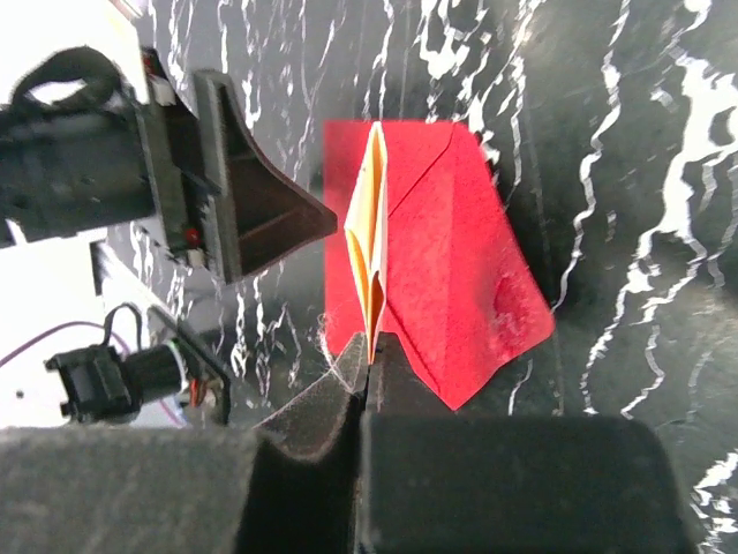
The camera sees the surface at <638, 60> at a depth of 0.188 meters.
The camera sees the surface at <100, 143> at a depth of 0.229 meters.
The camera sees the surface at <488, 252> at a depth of 0.255 meters.
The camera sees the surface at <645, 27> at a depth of 0.184 meters.
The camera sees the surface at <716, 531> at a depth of 0.200 meters.
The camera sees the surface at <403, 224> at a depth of 0.296 meters.
